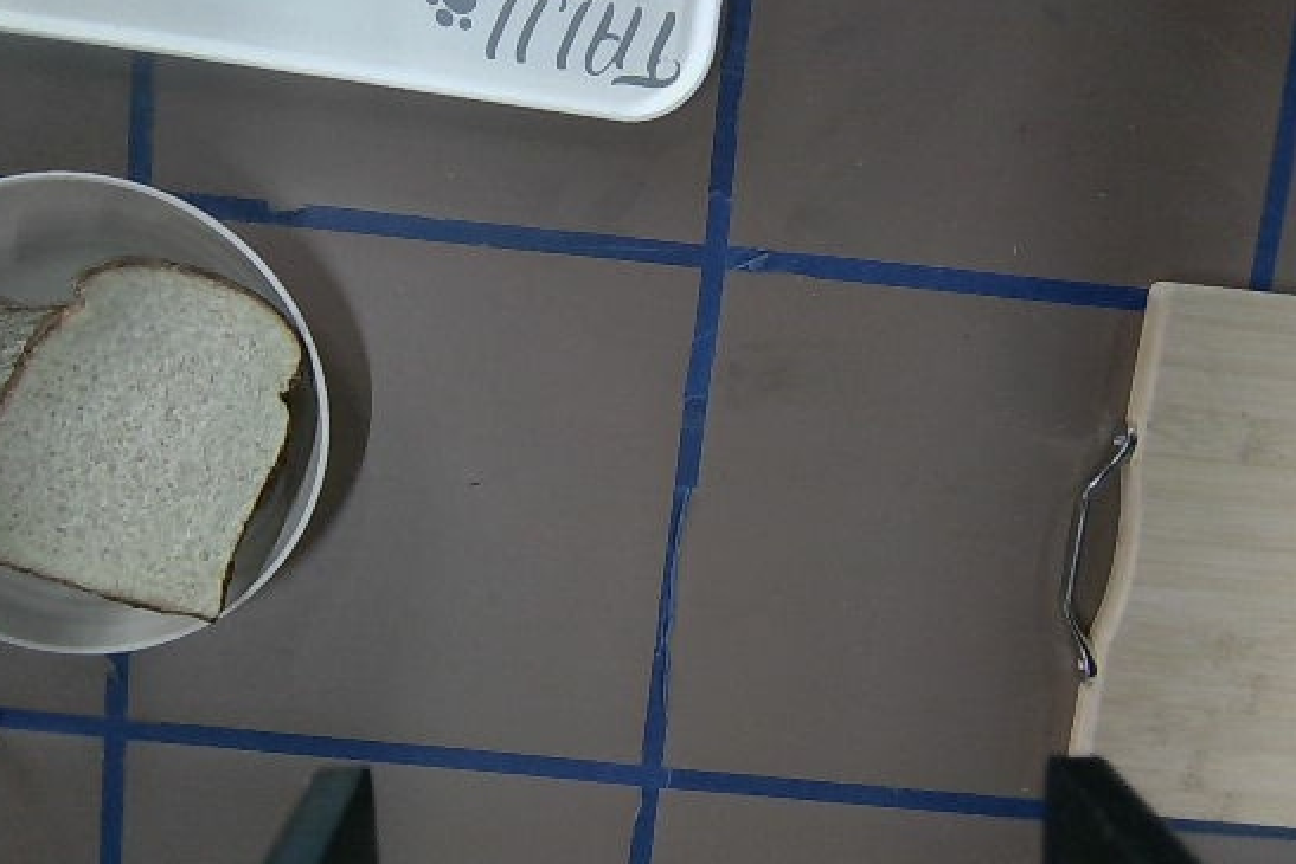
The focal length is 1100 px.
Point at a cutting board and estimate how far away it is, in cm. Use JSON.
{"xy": [1228, 699], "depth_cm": 48.3}
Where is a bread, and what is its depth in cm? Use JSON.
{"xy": [129, 450], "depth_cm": 42.6}
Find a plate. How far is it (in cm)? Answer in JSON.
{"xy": [13, 237], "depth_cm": 44.2}
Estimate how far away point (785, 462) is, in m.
0.482
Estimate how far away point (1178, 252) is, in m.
0.470
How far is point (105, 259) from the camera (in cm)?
45.2
